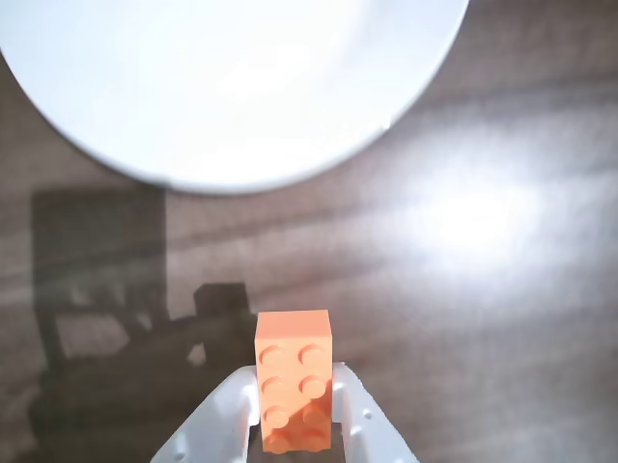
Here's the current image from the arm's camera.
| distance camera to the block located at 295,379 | 94 millimetres |
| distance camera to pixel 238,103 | 145 millimetres |
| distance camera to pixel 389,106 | 126 millimetres |
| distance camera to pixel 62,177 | 158 millimetres |
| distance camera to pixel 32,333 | 156 millimetres |
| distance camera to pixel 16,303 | 157 millimetres |
